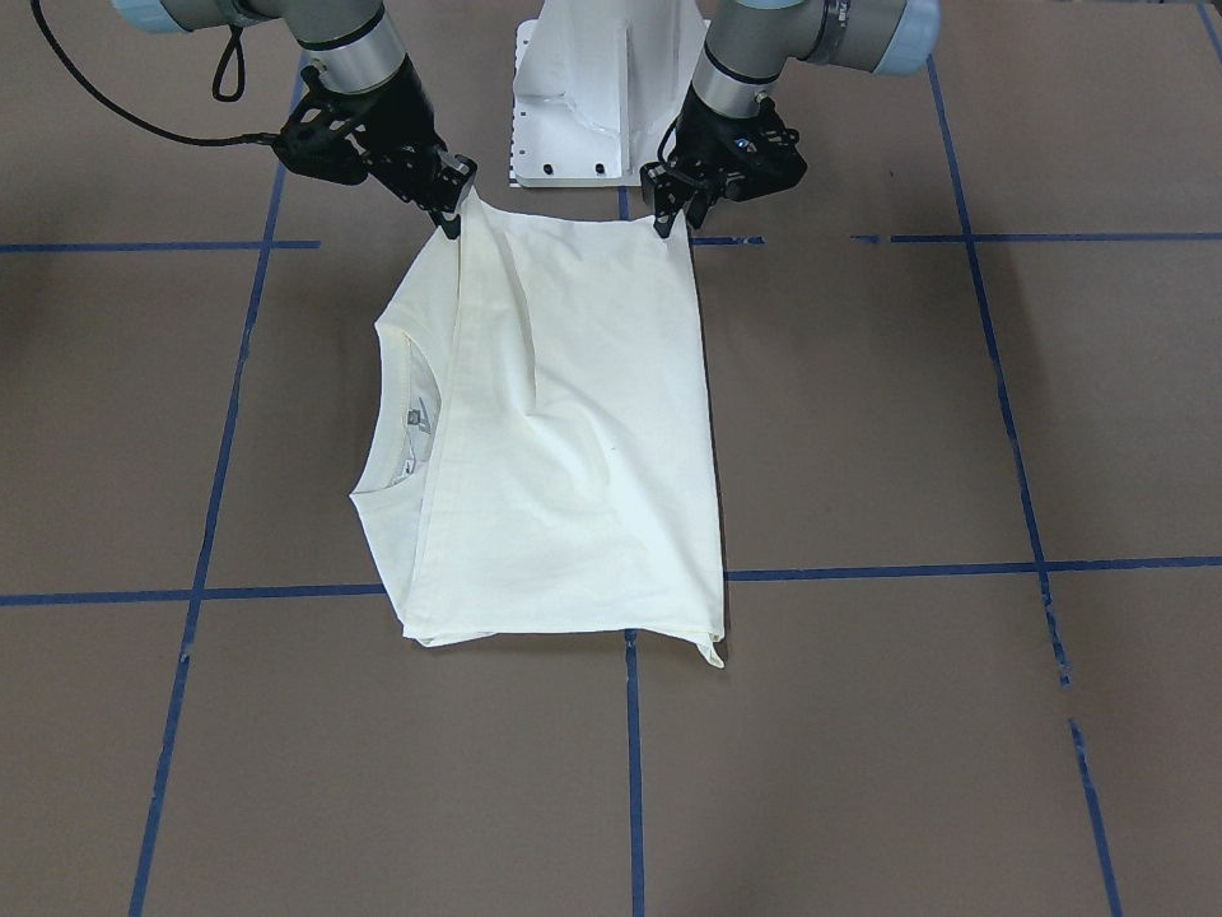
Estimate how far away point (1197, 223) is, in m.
1.06
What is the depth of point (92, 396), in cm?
88.5
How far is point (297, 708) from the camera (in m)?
0.77
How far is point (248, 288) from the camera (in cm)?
95.3
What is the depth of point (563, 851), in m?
0.73
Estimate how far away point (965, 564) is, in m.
0.85
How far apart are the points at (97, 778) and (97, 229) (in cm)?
59.3
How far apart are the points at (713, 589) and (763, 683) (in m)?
0.10
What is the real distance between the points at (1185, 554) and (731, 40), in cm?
65.4
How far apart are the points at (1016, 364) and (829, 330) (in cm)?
20.7
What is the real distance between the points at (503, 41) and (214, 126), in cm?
36.3
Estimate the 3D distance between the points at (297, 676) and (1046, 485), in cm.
74.2
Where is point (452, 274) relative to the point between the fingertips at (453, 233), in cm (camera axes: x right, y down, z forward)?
0.0, 4.2, -0.5
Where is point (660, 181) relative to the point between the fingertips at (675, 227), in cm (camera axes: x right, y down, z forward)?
-1.3, -1.5, -11.3
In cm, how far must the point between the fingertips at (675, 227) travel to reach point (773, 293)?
13.4
